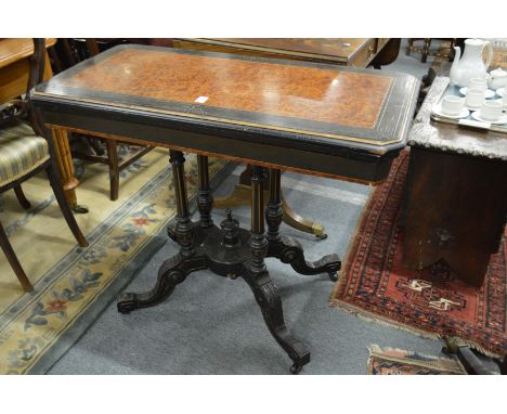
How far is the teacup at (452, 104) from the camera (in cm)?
185.6
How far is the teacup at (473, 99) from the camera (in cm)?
190.1
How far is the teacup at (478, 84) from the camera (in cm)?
193.5
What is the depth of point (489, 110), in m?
1.806
